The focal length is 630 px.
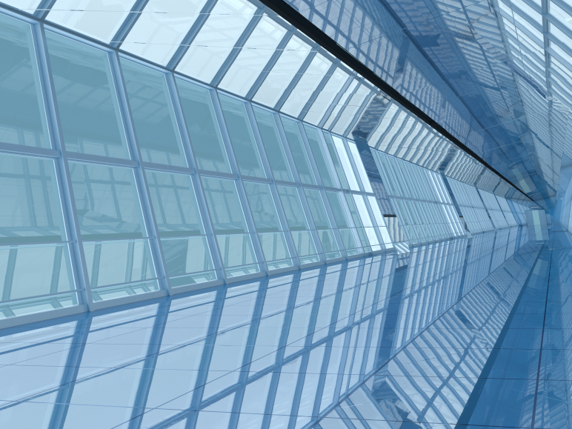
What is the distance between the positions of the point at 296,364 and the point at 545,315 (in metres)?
3.00

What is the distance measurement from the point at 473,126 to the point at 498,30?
364 inches

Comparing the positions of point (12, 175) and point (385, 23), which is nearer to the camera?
point (385, 23)

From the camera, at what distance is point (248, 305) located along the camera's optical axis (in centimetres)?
906

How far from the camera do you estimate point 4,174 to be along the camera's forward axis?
47872mm

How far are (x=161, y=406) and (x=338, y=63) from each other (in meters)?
7.39

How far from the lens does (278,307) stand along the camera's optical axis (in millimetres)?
8592

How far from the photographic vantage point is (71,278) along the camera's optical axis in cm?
4457

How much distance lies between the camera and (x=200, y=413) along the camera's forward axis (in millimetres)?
3824

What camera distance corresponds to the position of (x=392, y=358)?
16.3ft

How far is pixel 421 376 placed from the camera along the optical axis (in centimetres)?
439

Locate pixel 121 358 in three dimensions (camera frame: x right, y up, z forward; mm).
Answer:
(-1318, -1102, 5627)

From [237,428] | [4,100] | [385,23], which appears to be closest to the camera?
[237,428]

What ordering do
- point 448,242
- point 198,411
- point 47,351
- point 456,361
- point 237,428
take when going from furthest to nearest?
point 448,242 → point 47,351 → point 456,361 → point 198,411 → point 237,428

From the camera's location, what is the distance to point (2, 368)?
551 cm

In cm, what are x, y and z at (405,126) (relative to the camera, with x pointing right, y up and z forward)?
(356, 255, 1862)

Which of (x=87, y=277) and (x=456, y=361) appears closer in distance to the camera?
(x=456, y=361)

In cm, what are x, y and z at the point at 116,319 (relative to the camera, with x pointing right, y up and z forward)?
(-205, -120, 832)

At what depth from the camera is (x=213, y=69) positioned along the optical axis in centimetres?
1271

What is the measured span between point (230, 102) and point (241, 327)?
34.8 metres

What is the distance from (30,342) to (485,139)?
61.7ft

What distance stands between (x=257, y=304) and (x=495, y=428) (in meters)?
5.99

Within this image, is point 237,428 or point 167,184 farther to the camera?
point 167,184
